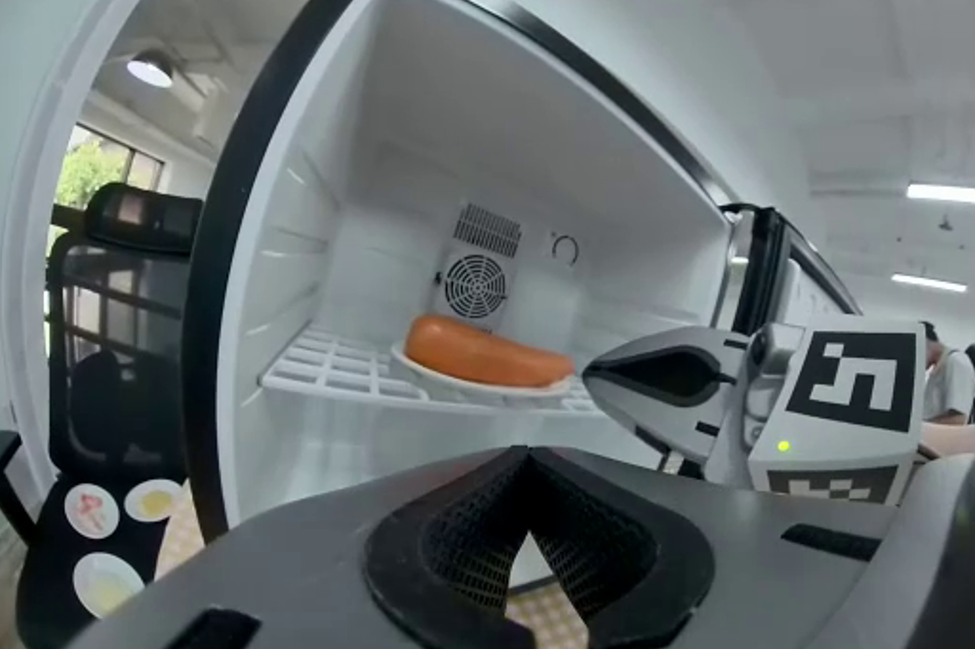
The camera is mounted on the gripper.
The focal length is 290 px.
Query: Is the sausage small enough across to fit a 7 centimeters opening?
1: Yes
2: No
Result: 1
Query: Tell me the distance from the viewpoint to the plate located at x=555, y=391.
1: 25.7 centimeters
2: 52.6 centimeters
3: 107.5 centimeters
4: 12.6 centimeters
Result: 1
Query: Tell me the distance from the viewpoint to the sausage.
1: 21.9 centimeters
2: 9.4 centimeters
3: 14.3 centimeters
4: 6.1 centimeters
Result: 1
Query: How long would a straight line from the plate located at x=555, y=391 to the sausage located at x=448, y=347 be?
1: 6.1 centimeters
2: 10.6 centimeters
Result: 2
